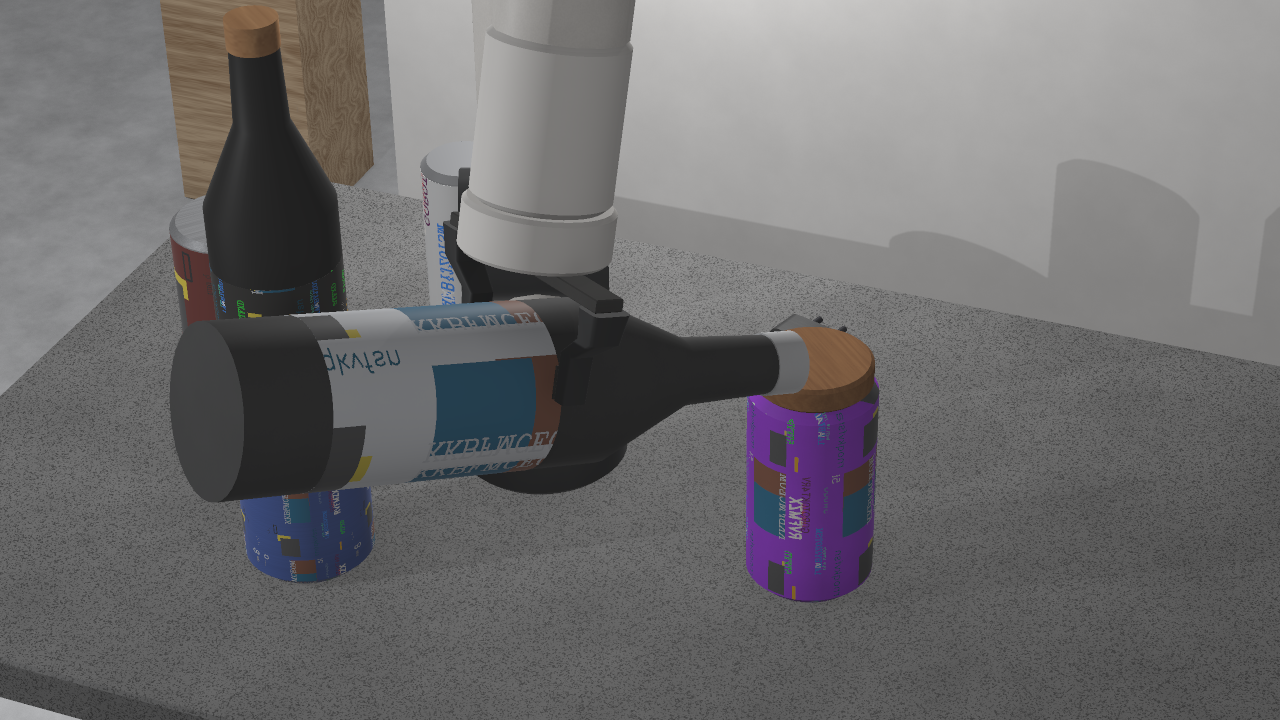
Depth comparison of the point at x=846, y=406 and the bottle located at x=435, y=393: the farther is the point at x=846, y=406.
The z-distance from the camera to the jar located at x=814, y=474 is 4.7 feet.
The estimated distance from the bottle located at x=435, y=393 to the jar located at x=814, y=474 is 1.2 feet.
